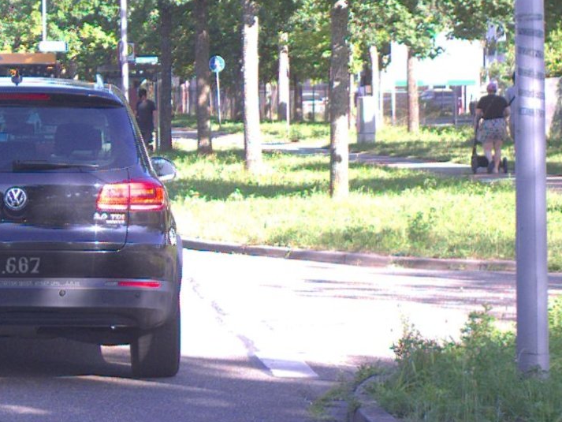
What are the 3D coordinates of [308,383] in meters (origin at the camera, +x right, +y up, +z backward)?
(0.15, -0.95, -15.02)

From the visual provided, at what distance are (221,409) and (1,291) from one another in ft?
4.25

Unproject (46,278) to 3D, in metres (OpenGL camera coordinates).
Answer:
(-1.20, -0.34, -13.88)

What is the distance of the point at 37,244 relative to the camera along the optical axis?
1377 centimetres

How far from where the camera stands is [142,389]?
48.0ft

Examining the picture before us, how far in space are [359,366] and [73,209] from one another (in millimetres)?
2844

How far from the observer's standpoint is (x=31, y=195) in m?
13.9

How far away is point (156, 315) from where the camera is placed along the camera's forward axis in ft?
45.8

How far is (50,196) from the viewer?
1388 centimetres

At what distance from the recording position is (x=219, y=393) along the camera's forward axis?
14420 mm

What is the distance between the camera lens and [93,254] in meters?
13.9

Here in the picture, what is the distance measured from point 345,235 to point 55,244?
1449cm

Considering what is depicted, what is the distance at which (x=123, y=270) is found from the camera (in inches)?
552

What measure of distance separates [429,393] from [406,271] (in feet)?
40.3

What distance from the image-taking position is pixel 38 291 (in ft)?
45.0

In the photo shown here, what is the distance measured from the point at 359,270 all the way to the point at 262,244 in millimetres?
3052

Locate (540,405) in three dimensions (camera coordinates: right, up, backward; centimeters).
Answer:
(114, -86, -1211)

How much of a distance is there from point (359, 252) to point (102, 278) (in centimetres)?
1360
